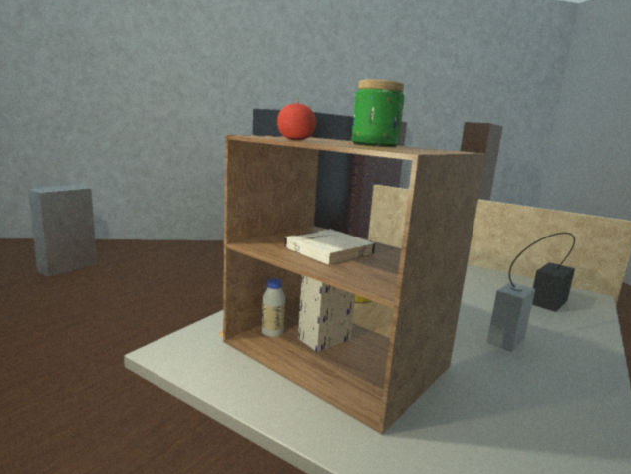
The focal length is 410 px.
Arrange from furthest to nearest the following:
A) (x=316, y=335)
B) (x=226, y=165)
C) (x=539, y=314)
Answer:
(x=539, y=314) → (x=316, y=335) → (x=226, y=165)

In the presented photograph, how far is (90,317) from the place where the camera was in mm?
2374

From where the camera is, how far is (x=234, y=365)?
812 mm

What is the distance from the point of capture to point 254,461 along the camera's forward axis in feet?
4.766

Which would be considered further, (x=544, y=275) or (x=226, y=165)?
(x=544, y=275)

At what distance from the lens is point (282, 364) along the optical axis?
0.812 metres

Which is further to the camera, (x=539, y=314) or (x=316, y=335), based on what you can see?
(x=539, y=314)

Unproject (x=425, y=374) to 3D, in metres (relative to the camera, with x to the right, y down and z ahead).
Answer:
(0.198, 0.249, 0.750)

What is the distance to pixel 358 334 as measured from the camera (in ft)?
3.117

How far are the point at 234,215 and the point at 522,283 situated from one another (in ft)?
3.411

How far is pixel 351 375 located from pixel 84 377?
1561 millimetres

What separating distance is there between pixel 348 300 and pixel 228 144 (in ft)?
1.324

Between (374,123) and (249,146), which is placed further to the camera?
(249,146)

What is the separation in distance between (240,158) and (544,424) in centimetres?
72.3

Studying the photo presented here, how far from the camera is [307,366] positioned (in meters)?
0.811

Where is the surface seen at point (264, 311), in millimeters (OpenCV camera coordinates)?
(-112, 164, 907)

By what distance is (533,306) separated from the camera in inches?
47.28

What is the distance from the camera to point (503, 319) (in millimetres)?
936

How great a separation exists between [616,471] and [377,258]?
485 millimetres

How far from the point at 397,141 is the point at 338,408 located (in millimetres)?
475

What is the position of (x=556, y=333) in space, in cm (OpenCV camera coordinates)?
(60.7, 24.3, 104.2)

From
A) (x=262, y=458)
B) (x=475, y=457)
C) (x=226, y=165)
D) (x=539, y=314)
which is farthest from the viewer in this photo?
(x=262, y=458)

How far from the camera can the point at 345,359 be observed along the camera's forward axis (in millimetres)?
844
